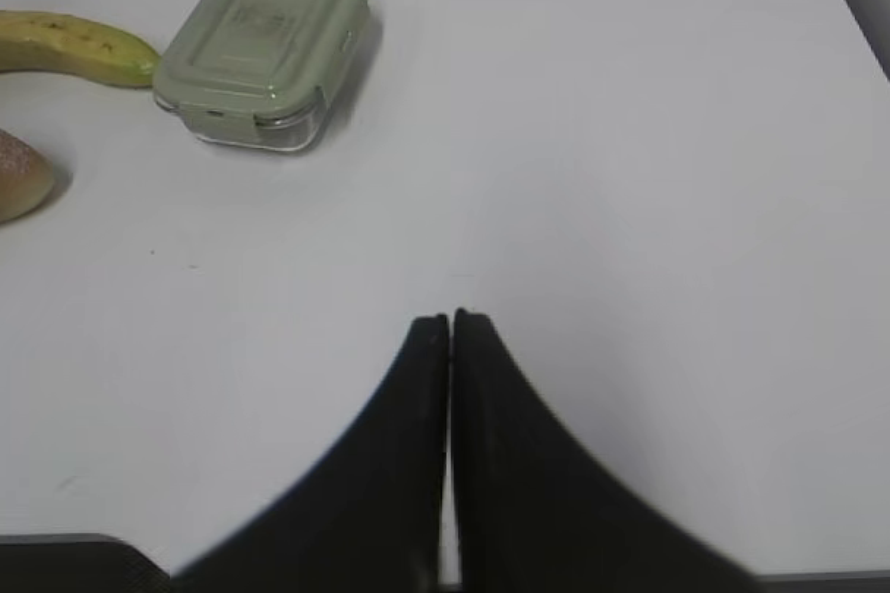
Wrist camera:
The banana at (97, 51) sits 17.5 inches from the gripper's fingertips.
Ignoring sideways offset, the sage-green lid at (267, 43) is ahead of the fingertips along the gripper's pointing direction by 13.3 inches.
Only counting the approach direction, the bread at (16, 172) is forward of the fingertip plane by 11.6 inches.
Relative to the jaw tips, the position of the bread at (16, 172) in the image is higher.
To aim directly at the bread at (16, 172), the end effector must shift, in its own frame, down.
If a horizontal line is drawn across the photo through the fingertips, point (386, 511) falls below it.
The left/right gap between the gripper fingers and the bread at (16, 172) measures 9.5 inches to the left.
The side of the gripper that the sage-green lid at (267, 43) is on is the left.
